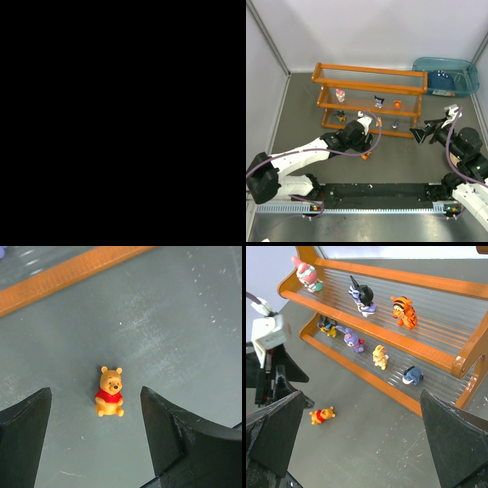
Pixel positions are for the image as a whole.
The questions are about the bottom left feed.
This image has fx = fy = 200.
Query: In this picture, the small red-shirted yellow bear figurine @ column 110, row 392 is left of the gripper or right?
Result: Right
Query: Could you estimate how far the small red-shirted yellow bear figurine @ column 110, row 392 is from the camera? Roughly is fine. Write numbers in words.
Result: Eight inches
